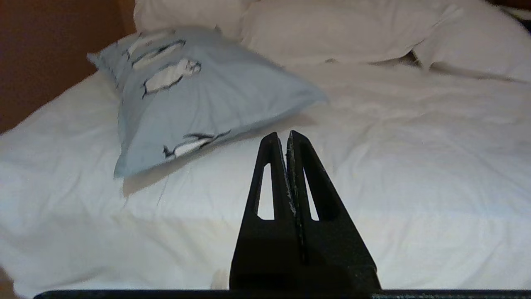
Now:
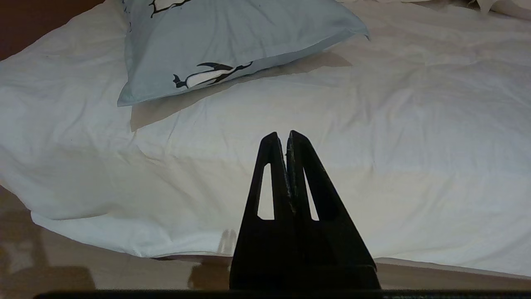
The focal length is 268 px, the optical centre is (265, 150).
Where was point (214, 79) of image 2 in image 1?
[198, 147]
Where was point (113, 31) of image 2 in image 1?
[104, 103]
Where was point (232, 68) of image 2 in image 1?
[214, 136]
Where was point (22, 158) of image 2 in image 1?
[13, 229]
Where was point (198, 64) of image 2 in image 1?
[184, 135]
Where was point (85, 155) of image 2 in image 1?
[78, 222]
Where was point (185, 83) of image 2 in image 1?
[173, 152]
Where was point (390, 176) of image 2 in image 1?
[357, 222]
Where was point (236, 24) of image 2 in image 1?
[216, 100]
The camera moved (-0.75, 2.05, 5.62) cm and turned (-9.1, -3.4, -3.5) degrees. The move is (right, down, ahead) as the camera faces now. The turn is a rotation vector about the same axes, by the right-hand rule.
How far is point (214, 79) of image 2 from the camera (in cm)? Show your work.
Same point in image 1: (198, 147)
Lens distortion: small
Corrected for the turn = (198, 147) rotated by (9.1, 3.4, 3.5) degrees = (215, 101)
Parallax in y = 101 - 79 = 22 px
Pixels from centre = 101 - 150 = -49 px
Depth = (focal length * move down - pixels from centre * move ahead) / parallax = (268 * 2.05 - (-49) * 5.62) / 22 = (549.4 - (-275.38)) / 22 = 824.78 / 22 = 37.5 cm
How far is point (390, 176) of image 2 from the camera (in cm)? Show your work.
Same point in image 1: (357, 222)
Lens distortion: small
Corrected for the turn = (357, 222) rotated by (9.1, 3.4, 3.5) degrees = (369, 185)
Parallax in x = 369 - 390 = -21 px
Pixels from centre = 369 - 265 = 104 px
Depth = (focal length * move right - pixels from centre * move ahead) / parallax = (268 * (-0.75) - 104 * 5.62) / (-21) = (-201 - 584.48) / (-21) = -785.48 / (-21) = 37.4 cm
